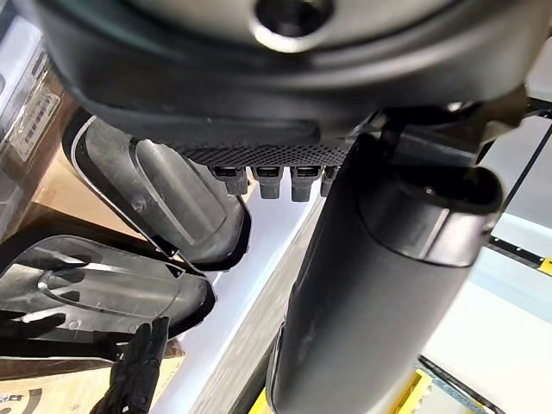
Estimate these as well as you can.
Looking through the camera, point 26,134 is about 223 mm away.
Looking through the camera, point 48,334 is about 267 mm away.
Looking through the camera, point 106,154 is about 228 mm away.
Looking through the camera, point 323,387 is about 77 mm away.
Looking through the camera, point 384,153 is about 55 mm away.
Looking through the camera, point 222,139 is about 62 mm away.
